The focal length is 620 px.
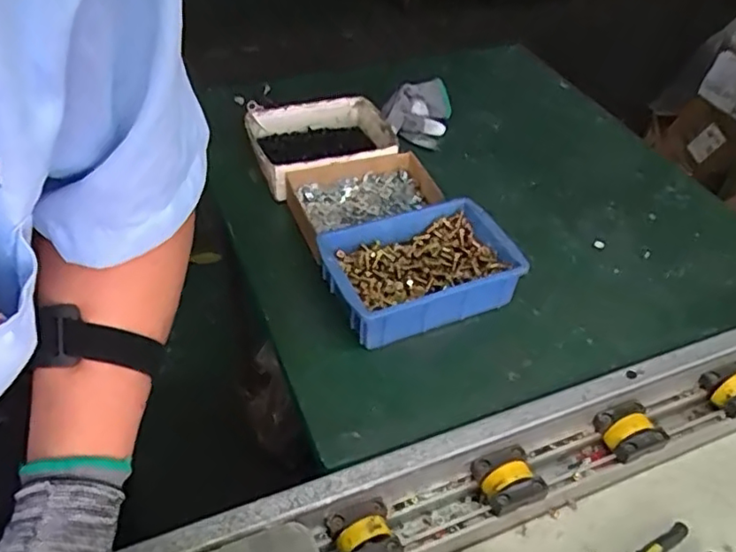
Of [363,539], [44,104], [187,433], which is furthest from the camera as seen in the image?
[187,433]

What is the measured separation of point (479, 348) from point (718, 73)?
4.764ft

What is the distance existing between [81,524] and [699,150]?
2.049 m

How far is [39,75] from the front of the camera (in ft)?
0.815

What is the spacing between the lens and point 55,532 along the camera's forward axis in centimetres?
32.4

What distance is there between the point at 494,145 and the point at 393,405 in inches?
18.87

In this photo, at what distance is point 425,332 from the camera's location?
656 millimetres

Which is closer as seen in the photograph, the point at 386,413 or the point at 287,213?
the point at 386,413

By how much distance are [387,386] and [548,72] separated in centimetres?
72.5

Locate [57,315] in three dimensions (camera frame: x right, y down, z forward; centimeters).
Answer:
(-18.0, 2.3, 36.1)

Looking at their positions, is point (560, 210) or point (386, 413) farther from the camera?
point (560, 210)

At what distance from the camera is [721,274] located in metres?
0.751

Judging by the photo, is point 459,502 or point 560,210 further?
point 560,210

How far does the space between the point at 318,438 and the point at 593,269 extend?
397mm

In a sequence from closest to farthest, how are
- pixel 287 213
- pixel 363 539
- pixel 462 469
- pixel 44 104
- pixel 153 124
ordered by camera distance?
pixel 44 104, pixel 153 124, pixel 363 539, pixel 462 469, pixel 287 213

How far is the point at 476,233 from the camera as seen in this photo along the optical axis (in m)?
0.710

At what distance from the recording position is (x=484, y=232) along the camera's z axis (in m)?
0.703

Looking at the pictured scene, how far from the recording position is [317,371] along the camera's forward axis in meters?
0.621

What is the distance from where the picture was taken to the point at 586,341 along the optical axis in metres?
0.660

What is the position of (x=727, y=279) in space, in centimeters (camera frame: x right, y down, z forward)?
(42.9, 0.5, 74.2)

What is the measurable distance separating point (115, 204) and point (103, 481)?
0.153 m

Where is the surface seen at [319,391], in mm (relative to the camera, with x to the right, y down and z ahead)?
(-47, 112, 601)

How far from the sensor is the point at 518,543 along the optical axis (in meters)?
0.579
